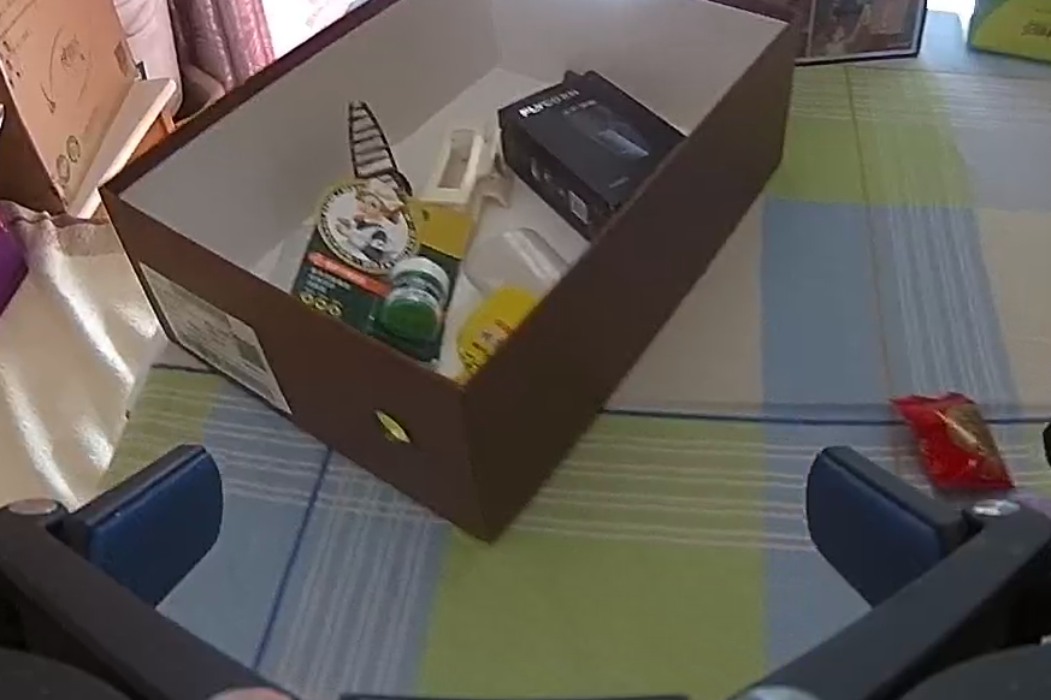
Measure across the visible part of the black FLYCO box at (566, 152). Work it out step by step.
True size ≈ 9.3 cm
Opposite edges: (533, 188), (624, 90)
Size in the image = sqrt((624 - 533)^2 + (188 - 90)^2) = 134 px
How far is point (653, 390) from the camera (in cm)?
47.9
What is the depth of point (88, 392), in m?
0.863
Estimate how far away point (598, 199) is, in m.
0.531
